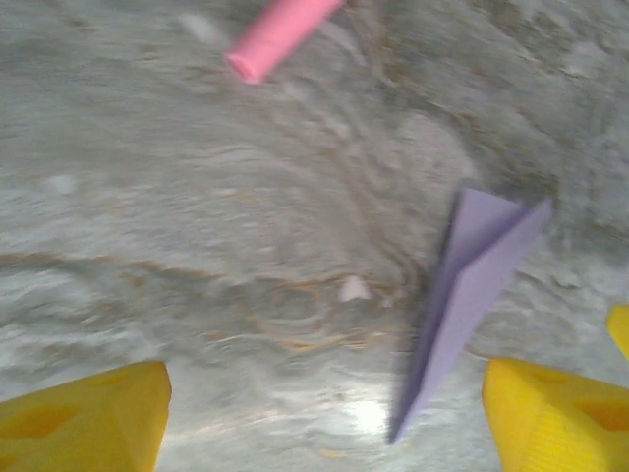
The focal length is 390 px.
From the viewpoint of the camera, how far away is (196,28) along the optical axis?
215 mm

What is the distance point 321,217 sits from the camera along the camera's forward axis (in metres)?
0.249

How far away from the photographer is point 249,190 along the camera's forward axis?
231 millimetres

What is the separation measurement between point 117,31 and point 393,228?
0.200 m

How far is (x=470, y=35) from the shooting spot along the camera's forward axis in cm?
28.5

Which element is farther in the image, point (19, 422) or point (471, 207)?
point (471, 207)

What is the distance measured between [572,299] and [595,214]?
0.261ft

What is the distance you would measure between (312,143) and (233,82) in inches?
2.30

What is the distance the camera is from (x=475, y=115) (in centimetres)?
29.0

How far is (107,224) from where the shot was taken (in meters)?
0.204

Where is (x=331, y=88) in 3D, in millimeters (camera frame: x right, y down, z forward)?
(8, -94, 247)

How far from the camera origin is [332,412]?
25.8 cm

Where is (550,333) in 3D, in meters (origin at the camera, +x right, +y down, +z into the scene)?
(0.201, 0.084, 0.332)

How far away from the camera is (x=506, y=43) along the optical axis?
298 mm

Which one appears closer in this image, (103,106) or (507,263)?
(103,106)

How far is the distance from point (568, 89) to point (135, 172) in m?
0.346

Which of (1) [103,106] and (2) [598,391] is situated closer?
(2) [598,391]

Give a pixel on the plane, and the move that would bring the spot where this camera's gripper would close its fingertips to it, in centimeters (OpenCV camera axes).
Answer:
[470, 285], offset (11.3, 0.2, 19.7)
